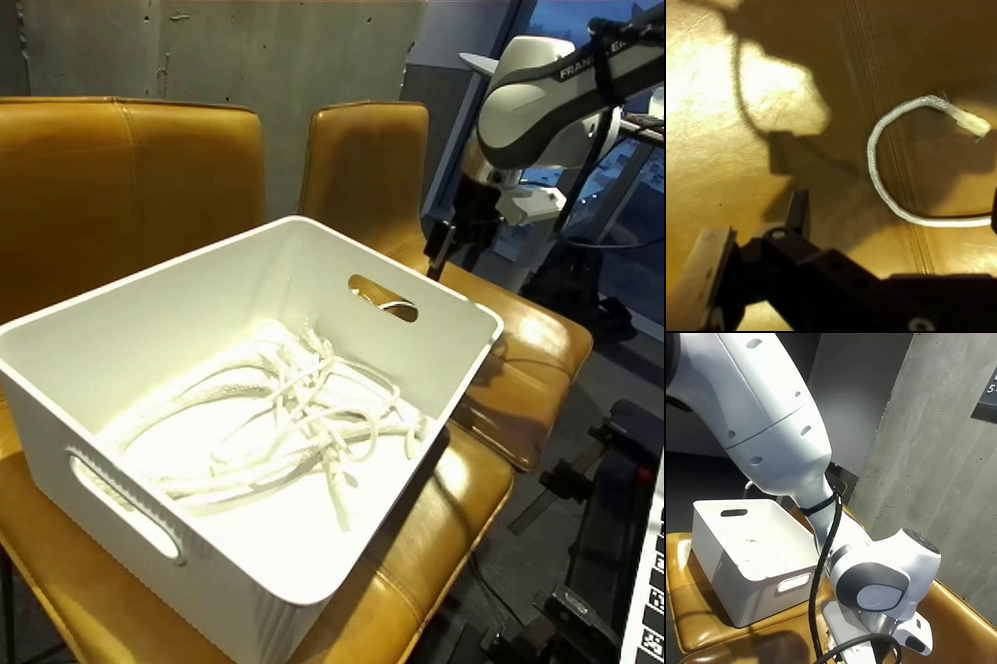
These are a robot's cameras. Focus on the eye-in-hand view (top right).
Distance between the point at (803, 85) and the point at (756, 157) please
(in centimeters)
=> 6.2 centimetres
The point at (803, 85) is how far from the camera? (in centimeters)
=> 22.4 centimetres
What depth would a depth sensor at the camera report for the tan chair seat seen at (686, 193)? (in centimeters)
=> 25.0 centimetres
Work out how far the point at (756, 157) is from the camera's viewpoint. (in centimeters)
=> 24.2 centimetres
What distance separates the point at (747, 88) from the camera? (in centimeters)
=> 22.7 centimetres
